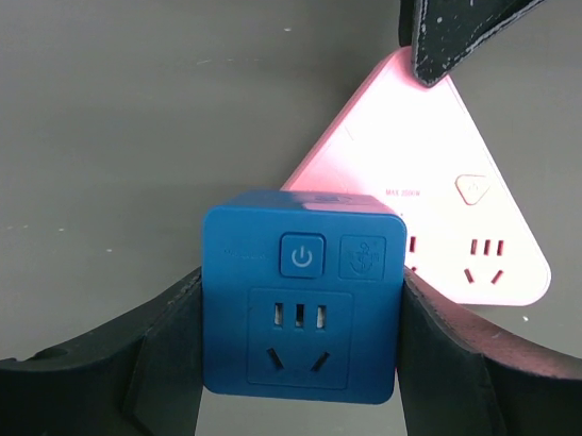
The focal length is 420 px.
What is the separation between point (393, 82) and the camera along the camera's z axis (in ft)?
0.584

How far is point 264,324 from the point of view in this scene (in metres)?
0.120

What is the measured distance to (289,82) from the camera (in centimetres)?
22.3

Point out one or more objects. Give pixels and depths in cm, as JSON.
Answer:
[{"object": "blue cube adapter", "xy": [298, 296], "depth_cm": 11.8}, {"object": "pink triangular strip", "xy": [451, 222], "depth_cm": 18.6}]

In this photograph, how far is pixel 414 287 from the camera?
4.62 inches

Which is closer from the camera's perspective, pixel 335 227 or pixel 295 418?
pixel 335 227

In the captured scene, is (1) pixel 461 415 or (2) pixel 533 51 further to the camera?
(2) pixel 533 51

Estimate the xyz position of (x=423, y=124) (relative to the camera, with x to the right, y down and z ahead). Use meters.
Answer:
(0.058, -0.041, 0.181)

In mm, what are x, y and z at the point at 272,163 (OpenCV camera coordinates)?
(-10, -29, 222)

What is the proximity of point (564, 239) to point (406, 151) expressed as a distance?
0.117 m

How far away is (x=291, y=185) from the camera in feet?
0.612

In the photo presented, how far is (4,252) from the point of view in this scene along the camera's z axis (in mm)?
220

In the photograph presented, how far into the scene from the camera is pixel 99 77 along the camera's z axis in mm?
221

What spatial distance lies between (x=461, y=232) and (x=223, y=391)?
12.5cm

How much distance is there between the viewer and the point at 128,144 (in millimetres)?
221

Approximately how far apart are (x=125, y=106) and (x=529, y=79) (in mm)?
220

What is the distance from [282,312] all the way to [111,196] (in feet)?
0.468
